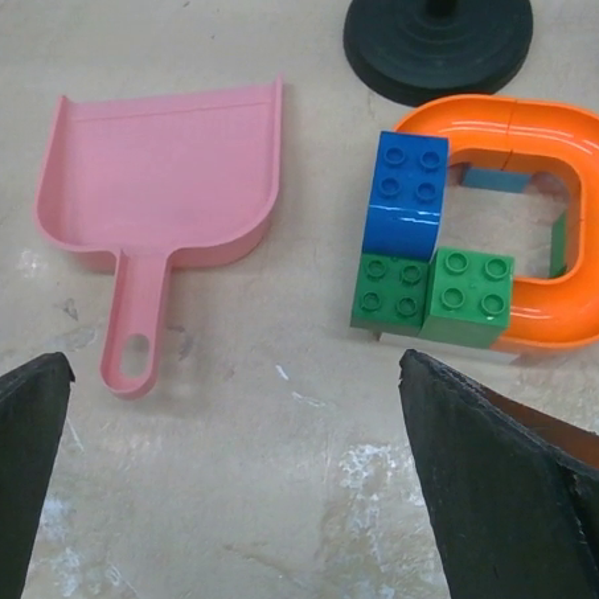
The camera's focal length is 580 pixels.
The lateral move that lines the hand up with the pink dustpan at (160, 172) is 4cm to the left.
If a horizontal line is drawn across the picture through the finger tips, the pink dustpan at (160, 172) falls above it.
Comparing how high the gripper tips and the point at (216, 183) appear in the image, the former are lower.
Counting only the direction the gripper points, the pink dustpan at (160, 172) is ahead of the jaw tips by 21cm.
